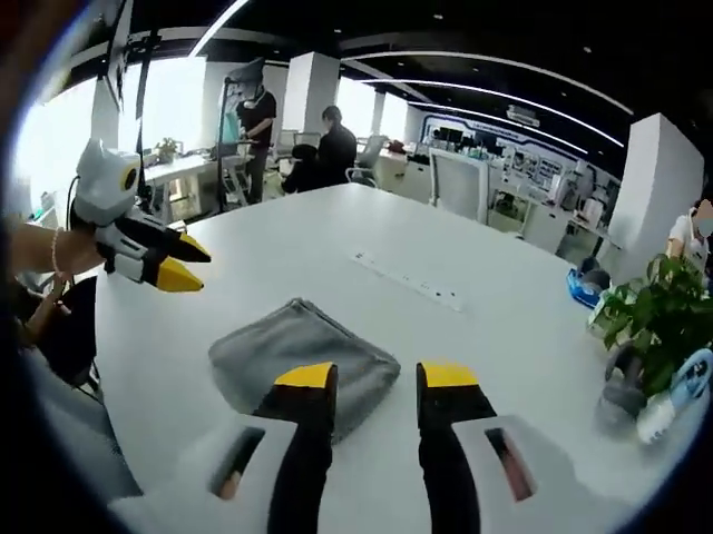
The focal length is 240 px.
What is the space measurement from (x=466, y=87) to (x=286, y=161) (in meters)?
4.29

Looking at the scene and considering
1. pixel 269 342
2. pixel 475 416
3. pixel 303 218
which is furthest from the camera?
pixel 303 218

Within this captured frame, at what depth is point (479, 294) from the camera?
18.23 inches

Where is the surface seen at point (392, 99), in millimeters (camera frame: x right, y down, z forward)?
(652, -4571, 5539)

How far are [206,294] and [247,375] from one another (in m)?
0.21

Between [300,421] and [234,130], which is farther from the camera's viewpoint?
[234,130]

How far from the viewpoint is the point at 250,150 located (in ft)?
6.63

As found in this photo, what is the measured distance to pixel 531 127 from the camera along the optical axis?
465.8cm

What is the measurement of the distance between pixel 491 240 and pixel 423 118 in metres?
7.09

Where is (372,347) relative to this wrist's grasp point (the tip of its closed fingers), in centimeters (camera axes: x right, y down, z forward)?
(-0.7, 5.7, 16.2)

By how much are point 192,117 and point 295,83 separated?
82.93 inches

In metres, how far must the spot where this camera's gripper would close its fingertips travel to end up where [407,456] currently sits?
0.16

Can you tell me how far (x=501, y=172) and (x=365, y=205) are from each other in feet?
8.70

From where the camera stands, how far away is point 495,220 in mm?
3811

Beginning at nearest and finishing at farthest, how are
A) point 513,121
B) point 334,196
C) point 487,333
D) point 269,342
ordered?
point 269,342 → point 487,333 → point 334,196 → point 513,121

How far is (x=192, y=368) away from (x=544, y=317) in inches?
25.53

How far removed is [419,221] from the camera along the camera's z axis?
79.5 cm

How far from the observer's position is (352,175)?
2.19 m

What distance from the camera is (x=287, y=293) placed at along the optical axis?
0.39 m

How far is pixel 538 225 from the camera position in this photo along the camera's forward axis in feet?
6.55

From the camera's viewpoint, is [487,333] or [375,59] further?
[375,59]

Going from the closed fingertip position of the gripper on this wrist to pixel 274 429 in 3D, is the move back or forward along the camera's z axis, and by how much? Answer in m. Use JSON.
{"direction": "back", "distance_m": 0.074}

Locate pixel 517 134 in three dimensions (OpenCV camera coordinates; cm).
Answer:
(431.2, -369.7, 515.1)

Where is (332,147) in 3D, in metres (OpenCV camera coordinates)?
(-0.365, -1.115, 2.115)

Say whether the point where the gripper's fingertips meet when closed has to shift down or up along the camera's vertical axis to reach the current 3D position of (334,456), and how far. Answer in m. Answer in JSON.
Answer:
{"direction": "down", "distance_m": 0.143}

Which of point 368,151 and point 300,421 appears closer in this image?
point 300,421

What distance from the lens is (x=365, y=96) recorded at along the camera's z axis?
503.3cm
